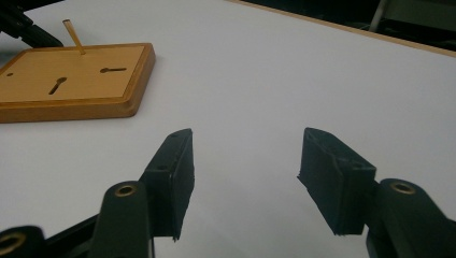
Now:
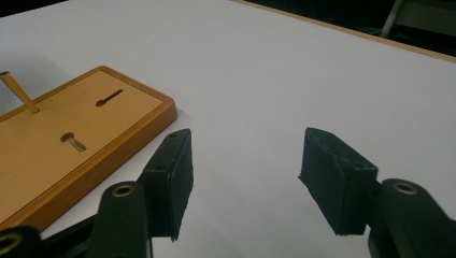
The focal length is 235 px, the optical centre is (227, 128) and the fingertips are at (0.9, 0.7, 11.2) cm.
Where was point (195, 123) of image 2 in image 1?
[193, 118]
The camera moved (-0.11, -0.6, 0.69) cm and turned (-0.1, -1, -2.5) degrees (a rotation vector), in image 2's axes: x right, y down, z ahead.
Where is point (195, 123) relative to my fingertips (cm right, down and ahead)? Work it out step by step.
In image 1: (193, 118)
Lens distortion: small
With the camera's turn undone = (193, 118) rotated by (0.1, 1, 2.5) degrees = (198, 116)
Shift in y = 116 − 123 = -7 px, too small to triangulate
Depth ≈ 23.1 cm
Right of the camera = (x − centre x) × depth ÷ focal length = (195 − 227) × 23.1 ÷ 235 = -3.1 cm
Down from the camera = (y − centre y) × depth ÷ focal length = (123 − 128) × 23.1 ÷ 235 = -0.5 cm
Offset = (right, down, depth) − fingertips = (-3.1, -0.5, 23.1) − (0.9, 0.7, 11.2) = (-4.0, -1.2, 11.9) cm
Between the fingers? no
